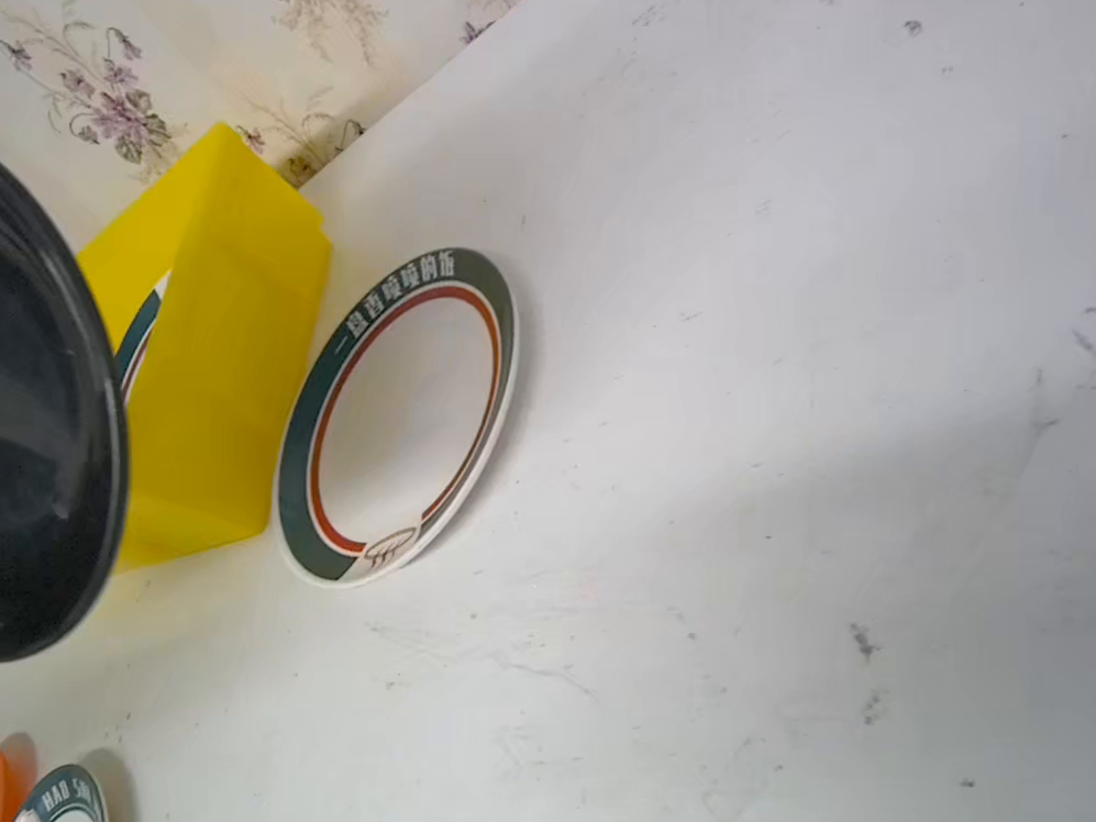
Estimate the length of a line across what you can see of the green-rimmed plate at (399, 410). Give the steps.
Real span ≈ 17.7 cm
Opposite edges: (315, 581), (478, 254)
Span in the image = √((478 − 315)² + (581 − 254)²) = 365 px
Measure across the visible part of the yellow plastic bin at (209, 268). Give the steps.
Real span ≈ 25.5 cm
Opposite edges: (191, 148), (241, 539)
Span in the image = √((241 − 191)² + (539 − 148)²) = 394 px
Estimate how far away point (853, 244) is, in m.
0.26
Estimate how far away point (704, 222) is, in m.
0.31
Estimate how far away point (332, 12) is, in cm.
53.3
